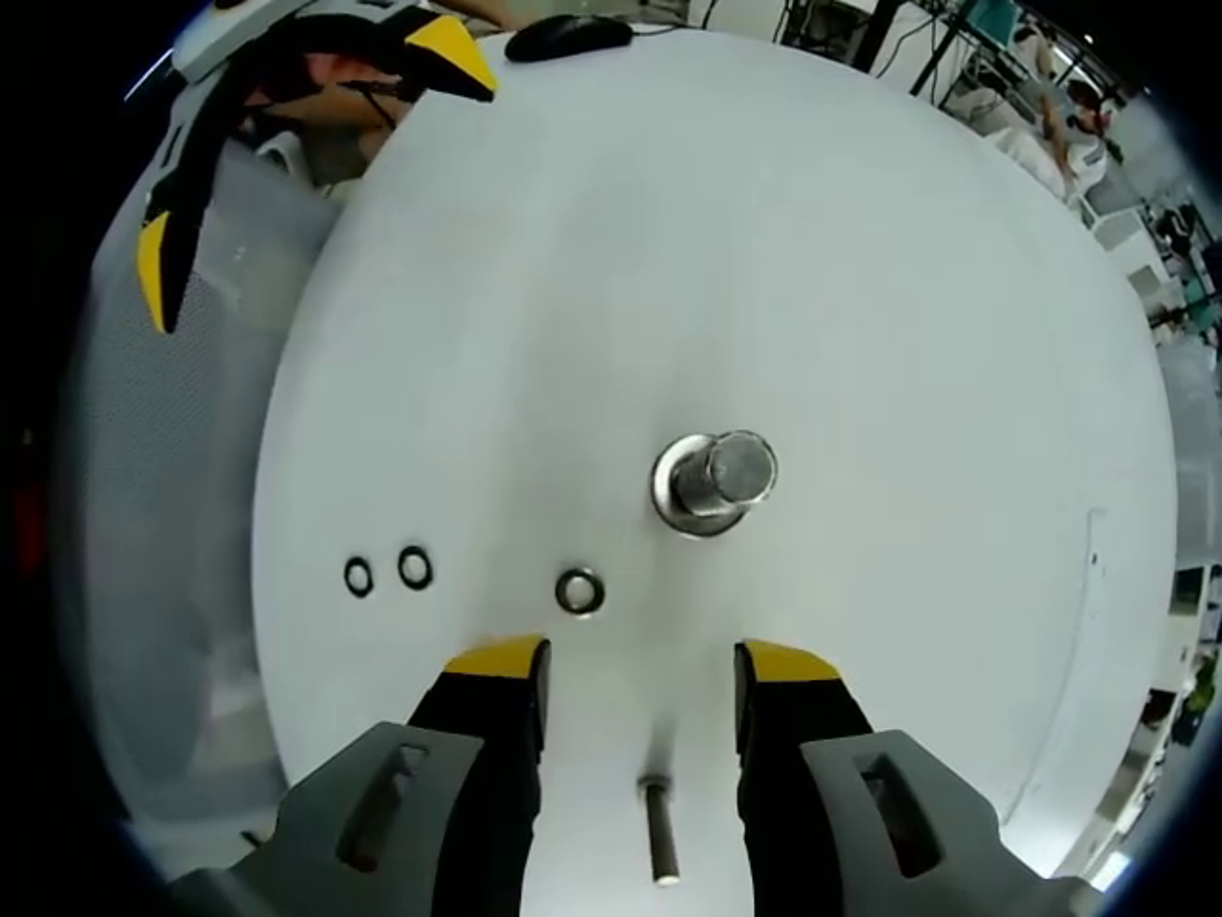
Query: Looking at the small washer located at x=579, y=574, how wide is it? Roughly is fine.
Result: 19 millimeters
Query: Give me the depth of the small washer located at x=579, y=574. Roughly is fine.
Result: 150 millimeters
